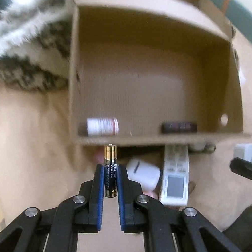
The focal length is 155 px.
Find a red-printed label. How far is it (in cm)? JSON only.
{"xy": [103, 127], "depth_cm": 23.7}
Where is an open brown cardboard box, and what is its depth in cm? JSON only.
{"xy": [74, 77], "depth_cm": 16.7}
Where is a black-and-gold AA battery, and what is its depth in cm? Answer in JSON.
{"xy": [110, 170], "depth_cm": 11.4}
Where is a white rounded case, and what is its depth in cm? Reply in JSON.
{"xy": [143, 170], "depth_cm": 22.2}
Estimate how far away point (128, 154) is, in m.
0.24
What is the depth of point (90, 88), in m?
0.26
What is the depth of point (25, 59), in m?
0.21
